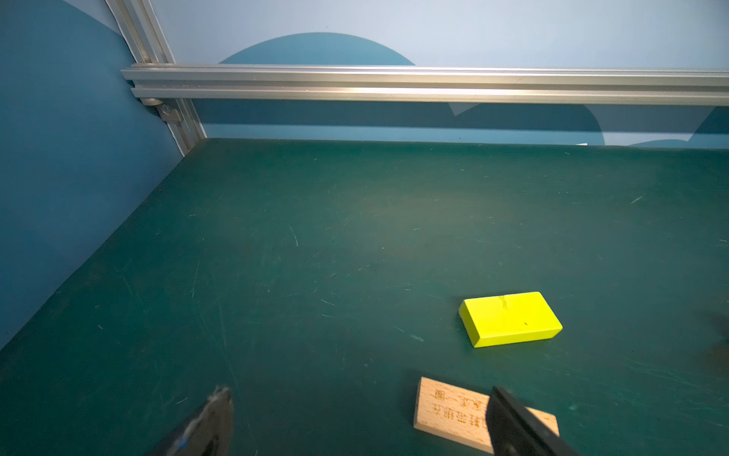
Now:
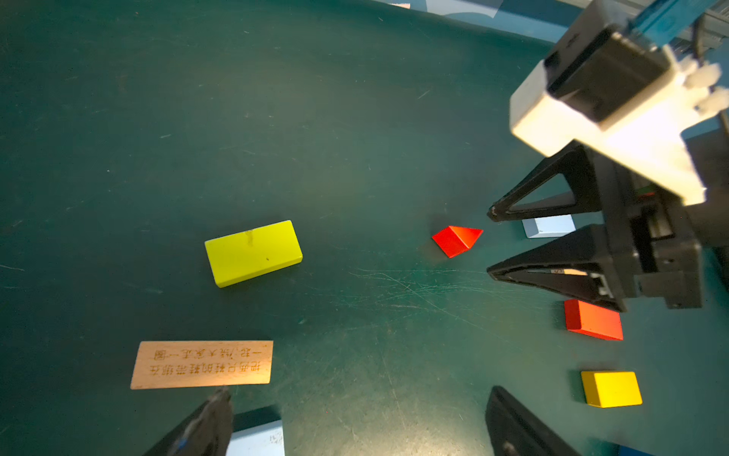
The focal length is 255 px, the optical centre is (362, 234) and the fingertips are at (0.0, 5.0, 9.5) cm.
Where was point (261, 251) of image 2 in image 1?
[517, 316]
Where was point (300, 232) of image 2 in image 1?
[551, 304]
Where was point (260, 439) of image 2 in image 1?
out of view
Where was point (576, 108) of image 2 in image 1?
out of view
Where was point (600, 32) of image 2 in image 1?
out of view
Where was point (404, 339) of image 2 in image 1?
out of view
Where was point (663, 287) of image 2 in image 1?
out of view
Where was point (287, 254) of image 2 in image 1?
[545, 322]
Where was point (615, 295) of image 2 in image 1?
out of view
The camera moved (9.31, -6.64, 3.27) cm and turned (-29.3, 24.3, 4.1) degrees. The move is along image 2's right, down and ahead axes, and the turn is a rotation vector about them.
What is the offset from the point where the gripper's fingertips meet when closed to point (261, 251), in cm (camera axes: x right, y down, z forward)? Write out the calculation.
In image 1: (517, 316)
Lens distortion: small
Without the rotation = (517, 316) rotated by (29.3, -24.3, -4.1) degrees = (390, 172)
Disparity in x = 390 - 261 = 129 px
Pixels from centre = 390 - 362 = 28 px
Depth = (focal length × move right - pixels from centre × move ahead) / disparity = (255 × 9.31 - 28 × 3.27) / 129 = (2374.05 - 91.56) / 129 = 2282.49 / 129 = 17.7 cm
Right of the camera = (x - centre x) × depth / focal length = (261 - 362) × 17.7 / 255 = -7.0 cm
Down from the camera = (y - centre y) × depth / focal length = (251 - 234) × 17.7 / 255 = 1.2 cm
Offset = (right, down, depth) - fingertips = (-7.0, 1.2, 17.7) - (0.0, 5.0, 9.5) = (-7.0, -3.8, 8.2) cm
If I closed now, would that point be between the fingertips? no
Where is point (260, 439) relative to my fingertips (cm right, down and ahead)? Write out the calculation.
In image 1: out of view, so can't triangulate
Estimated depth ≈ 14.9 cm
Right of the camera ≈ -5.9 cm
Down from the camera ≈ 11.2 cm
Offset = (right, down, depth) - fingertips = (-5.9, 11.2, 14.9) - (0.0, 5.0, 9.5) = (-5.9, 6.2, 5.4) cm
If I closed now, would that point be between the fingertips? no
